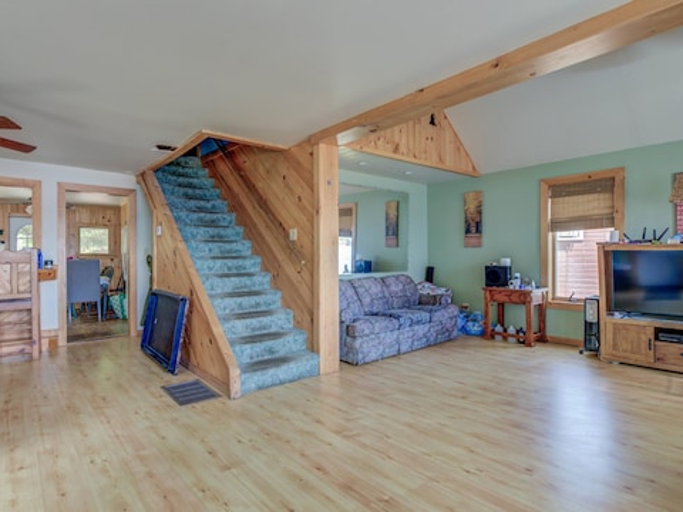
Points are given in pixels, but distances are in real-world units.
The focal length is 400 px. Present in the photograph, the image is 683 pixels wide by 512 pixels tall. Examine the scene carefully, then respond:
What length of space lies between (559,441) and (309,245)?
2666 mm

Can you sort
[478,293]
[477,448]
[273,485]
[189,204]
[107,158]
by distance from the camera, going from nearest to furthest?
[273,485]
[477,448]
[107,158]
[189,204]
[478,293]

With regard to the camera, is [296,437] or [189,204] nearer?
[296,437]

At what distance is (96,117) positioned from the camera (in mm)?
3306

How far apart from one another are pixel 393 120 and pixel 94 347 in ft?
15.5

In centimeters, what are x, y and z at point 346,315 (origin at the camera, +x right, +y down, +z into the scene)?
(4, 71, 485)

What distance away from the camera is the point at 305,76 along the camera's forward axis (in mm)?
2673

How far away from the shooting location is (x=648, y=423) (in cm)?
317

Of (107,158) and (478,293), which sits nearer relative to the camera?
(107,158)

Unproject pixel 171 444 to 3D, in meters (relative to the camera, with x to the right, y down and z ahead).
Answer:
(-1.14, 1.26, 2.56)

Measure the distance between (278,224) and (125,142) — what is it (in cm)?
188

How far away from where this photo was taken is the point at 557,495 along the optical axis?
218cm

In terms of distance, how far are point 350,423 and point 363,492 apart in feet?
2.85

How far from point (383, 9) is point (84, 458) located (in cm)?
306

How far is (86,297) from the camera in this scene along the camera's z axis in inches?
260

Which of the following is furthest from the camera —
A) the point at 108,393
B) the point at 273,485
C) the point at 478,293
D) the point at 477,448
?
the point at 478,293

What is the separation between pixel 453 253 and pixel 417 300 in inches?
48.5

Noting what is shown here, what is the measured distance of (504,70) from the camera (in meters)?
2.55

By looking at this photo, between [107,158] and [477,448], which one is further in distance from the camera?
[107,158]

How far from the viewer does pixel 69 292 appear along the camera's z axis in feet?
21.2

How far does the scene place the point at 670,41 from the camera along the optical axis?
12.9 ft

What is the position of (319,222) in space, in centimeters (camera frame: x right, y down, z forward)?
(-24, -35, 410)

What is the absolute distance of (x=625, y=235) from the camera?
518cm
